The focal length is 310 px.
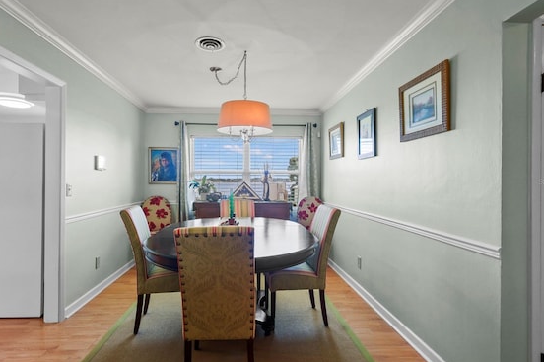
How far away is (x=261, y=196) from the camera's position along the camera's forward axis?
526 cm

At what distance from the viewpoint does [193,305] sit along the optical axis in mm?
1729

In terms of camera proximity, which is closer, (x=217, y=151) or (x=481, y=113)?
(x=481, y=113)

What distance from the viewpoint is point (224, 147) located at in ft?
17.6

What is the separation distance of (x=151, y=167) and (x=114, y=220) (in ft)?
4.52

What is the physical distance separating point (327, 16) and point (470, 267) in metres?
1.88

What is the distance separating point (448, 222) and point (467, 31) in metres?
1.14

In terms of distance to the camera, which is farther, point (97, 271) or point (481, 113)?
point (97, 271)

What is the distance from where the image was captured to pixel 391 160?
2868 millimetres

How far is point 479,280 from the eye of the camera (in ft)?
5.86

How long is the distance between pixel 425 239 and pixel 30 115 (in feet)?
18.3

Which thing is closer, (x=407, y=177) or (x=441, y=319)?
(x=441, y=319)

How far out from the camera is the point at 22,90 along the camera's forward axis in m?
3.03

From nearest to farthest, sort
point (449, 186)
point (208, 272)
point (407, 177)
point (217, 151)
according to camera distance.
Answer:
point (208, 272)
point (449, 186)
point (407, 177)
point (217, 151)

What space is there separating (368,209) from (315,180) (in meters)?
1.89

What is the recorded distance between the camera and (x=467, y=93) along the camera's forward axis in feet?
6.19

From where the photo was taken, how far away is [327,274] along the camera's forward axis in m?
4.20

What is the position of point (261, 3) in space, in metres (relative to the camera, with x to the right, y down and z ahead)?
(-0.07, -1.19, 2.10)

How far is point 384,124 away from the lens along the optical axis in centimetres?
299

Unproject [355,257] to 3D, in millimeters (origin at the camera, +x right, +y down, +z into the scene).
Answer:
(965, 896, 3716)

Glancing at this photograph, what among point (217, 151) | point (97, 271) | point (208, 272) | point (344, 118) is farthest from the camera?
point (217, 151)

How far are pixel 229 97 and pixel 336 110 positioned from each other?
1536 millimetres

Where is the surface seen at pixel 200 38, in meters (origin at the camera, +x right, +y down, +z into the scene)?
(-0.60, -1.18, 2.59)
